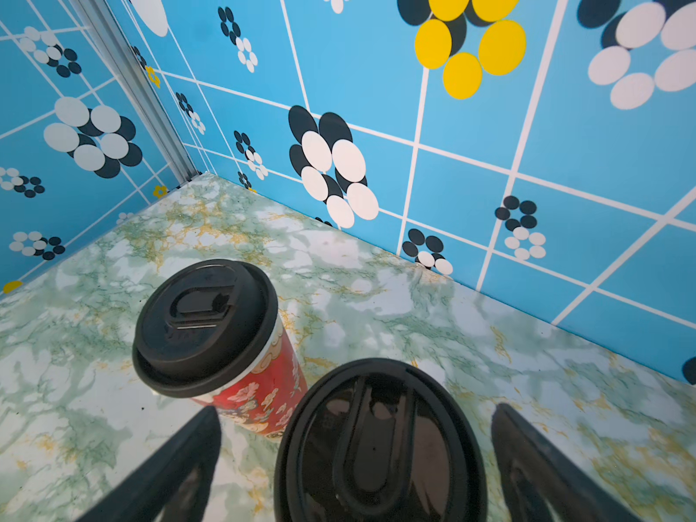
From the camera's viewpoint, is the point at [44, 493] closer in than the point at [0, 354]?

Yes

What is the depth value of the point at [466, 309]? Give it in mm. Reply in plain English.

From the lens, the point at [466, 309] is about 361 millimetres away.

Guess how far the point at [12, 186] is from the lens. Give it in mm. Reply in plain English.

The distance from the camera to the point at [12, 186] comes out to 490 millimetres.

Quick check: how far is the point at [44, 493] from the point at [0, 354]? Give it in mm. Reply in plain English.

The point at [44, 493] and the point at [0, 354] are 231 millimetres apart.

